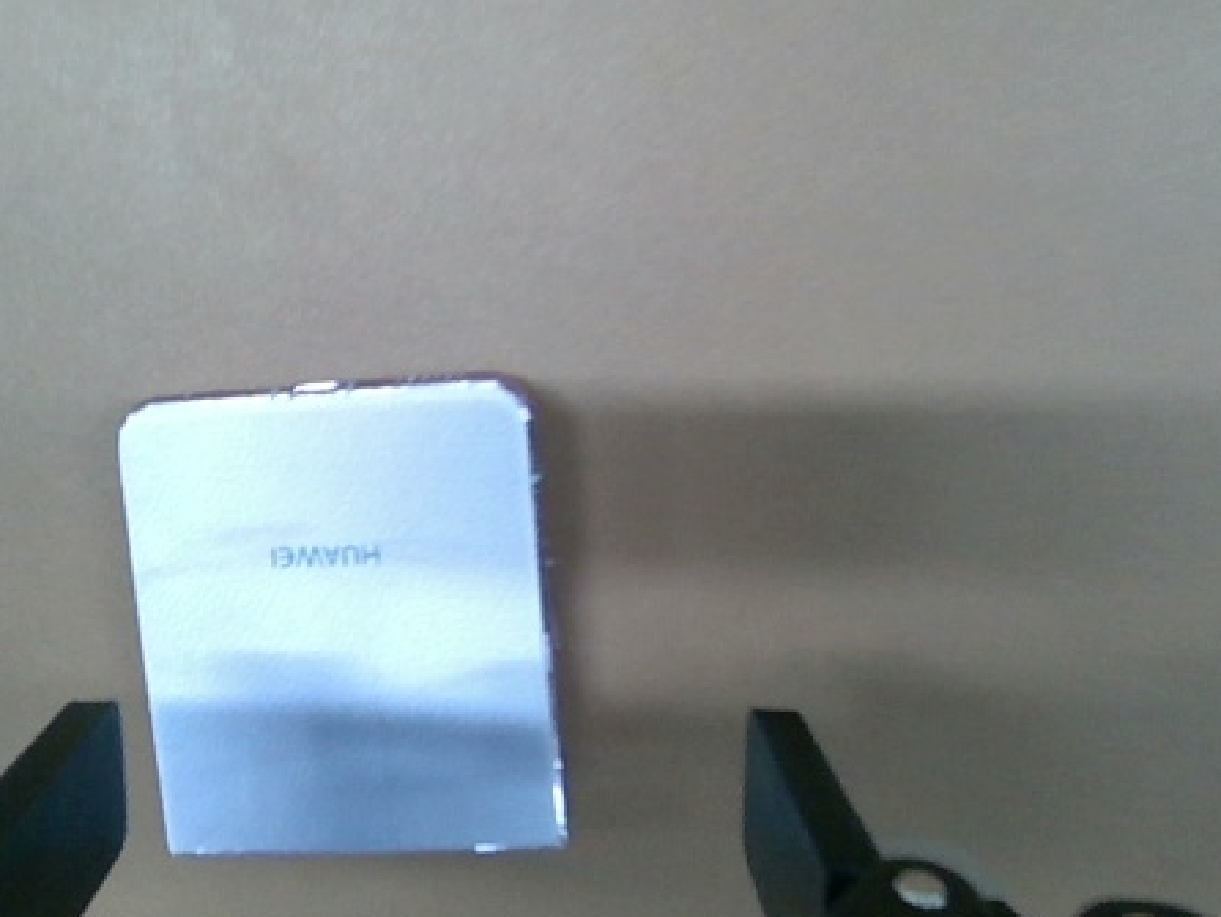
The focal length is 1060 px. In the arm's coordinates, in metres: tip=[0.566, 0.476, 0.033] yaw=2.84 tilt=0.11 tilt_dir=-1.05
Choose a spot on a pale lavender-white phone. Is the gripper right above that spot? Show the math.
Pale lavender-white phone: at (346, 609)
Spot straight below the gripper: (460, 683)
Offset right in the image ≈ -0.020 m
Offset up in the image ≈ 0.013 m
Image right, in the arm's axes = (cos(yaw), sin(yaw)) = (cos(2.84), sin(2.84)) = (-0.955, 0.297)
Image up, in the arm's axes = (-sin(yaw), cos(yaw)) = (-0.297, -0.955)
Move = offset right · image right + offset up · image up = -0.020 · (-0.955, 0.297) + 0.013 · (-0.297, -0.955) = (0.015, -0.018) m
Target = tip + move = (0.566, 0.476) + (0.015, -0.018) = (0.581, 0.458) m
Distance to move = √(0.015² + (-0.018)²) = 0.023 m
Lined up (within 0.02 m)? 0.023 ≥ 0.02, so no
